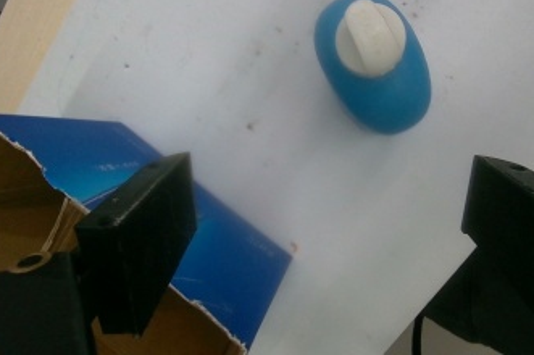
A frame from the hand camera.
Left/right direction to push the box near (34, 207) to the white cap near (370, 34): right.
toward the white cap near (370, 34), the camera-relative depth direction for the box near (34, 207): closer
the on-screen vertical direction for getting the white cap near (370, 34) to the box near (34, 207) is down
